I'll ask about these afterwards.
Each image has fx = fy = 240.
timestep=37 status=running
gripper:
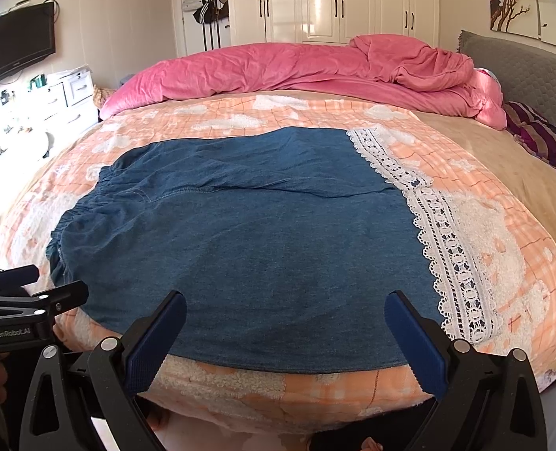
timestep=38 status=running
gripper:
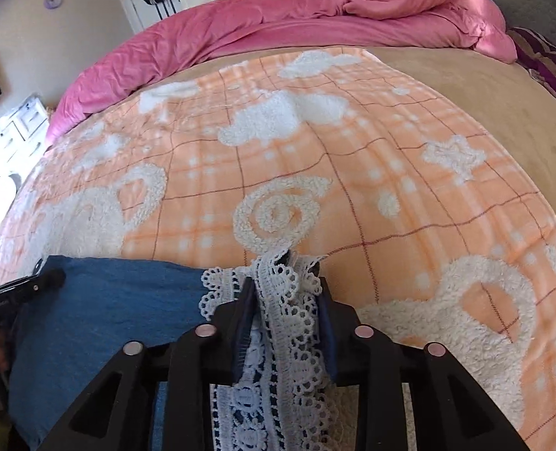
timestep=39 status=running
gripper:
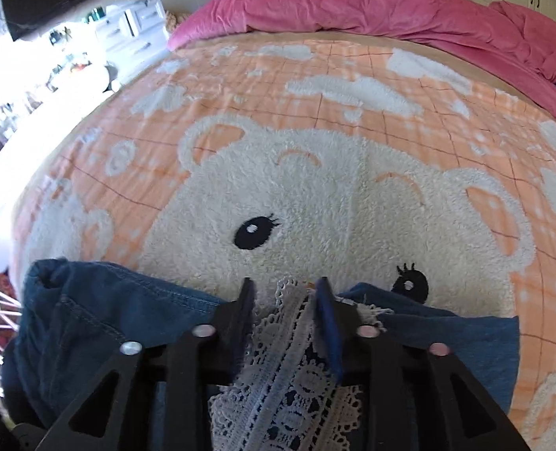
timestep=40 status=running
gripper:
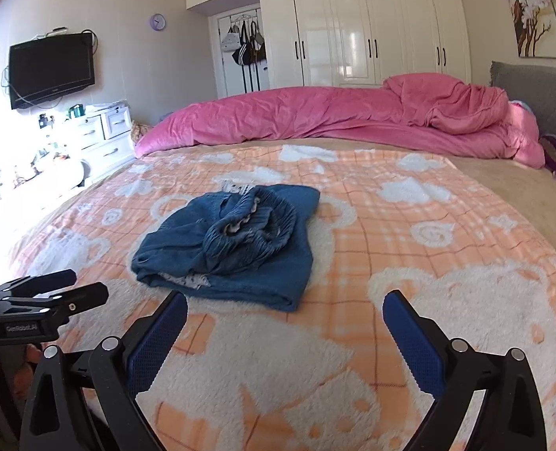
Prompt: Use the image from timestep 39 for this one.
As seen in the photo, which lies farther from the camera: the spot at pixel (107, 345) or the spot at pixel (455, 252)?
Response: the spot at pixel (455, 252)

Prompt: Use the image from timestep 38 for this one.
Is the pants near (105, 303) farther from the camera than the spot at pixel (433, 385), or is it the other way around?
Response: the pants near (105, 303)

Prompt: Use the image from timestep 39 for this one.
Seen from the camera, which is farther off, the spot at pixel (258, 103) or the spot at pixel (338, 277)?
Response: the spot at pixel (258, 103)

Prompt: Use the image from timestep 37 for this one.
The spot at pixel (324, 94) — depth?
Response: 0.729m

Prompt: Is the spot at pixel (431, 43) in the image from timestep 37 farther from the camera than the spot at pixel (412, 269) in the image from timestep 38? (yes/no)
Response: yes

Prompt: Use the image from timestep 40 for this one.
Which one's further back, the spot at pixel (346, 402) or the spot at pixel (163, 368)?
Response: the spot at pixel (163, 368)

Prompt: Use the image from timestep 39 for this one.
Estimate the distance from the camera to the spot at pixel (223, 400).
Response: 0.087m

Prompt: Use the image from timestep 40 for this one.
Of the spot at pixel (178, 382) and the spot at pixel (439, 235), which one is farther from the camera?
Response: the spot at pixel (439, 235)

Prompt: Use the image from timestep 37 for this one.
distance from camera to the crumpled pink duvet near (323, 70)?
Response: 0.741m

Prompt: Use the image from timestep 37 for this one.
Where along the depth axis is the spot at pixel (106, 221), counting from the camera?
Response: 0.245m

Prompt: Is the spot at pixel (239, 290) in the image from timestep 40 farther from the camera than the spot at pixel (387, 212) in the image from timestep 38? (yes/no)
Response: yes

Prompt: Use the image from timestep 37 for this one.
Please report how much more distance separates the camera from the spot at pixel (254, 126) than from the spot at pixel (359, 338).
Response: 0.325m

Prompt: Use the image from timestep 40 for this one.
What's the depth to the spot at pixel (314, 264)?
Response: 0.260m

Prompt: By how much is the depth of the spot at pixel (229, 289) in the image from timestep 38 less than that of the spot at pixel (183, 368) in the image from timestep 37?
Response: 0.039m

